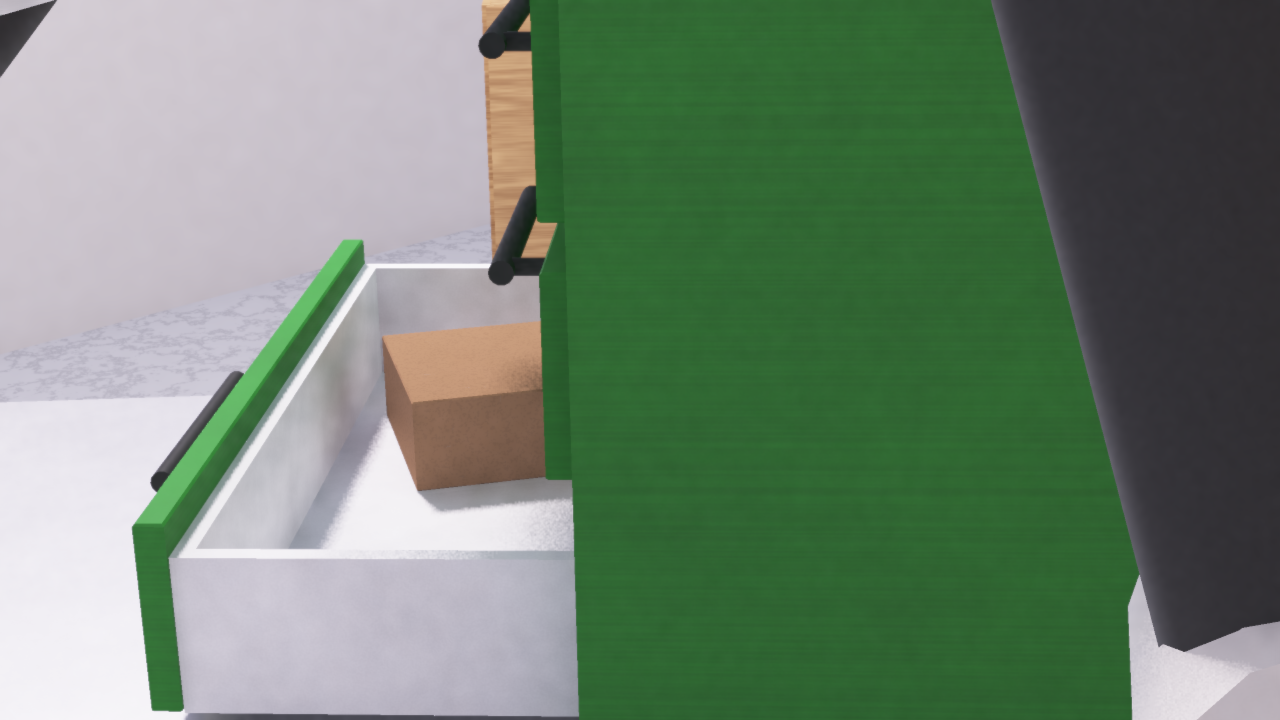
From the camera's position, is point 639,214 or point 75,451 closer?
point 639,214

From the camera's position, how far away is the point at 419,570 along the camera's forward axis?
70.5 centimetres

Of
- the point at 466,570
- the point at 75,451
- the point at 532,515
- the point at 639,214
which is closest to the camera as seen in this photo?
the point at 639,214

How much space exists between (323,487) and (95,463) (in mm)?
158

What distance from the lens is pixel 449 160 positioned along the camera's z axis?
473.5 centimetres

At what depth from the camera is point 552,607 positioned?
0.71 m

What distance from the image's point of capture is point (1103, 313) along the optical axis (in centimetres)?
35.3

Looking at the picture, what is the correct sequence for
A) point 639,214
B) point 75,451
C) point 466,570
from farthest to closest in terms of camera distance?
1. point 75,451
2. point 466,570
3. point 639,214

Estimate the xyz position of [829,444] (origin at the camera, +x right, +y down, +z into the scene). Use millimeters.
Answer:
(65, 29, 656)

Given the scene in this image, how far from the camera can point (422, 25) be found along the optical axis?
4581 mm

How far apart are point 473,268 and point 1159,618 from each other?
726 millimetres

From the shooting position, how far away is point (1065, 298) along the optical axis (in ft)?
2.08

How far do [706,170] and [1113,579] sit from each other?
0.20 m

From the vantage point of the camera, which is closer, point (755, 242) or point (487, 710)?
point (755, 242)

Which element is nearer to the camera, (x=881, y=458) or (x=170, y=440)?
(x=881, y=458)

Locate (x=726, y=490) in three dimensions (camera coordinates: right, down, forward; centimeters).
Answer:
(3.0, 4.5, 66.3)

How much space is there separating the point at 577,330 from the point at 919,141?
0.426ft

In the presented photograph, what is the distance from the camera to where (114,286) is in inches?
161.50

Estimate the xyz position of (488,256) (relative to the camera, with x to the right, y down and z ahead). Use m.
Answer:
(-0.363, -0.248, 4.587)

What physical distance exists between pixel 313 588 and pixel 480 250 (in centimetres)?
395.5

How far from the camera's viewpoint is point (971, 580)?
0.67 metres

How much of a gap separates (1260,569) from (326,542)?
580 millimetres

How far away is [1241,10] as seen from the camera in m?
0.32
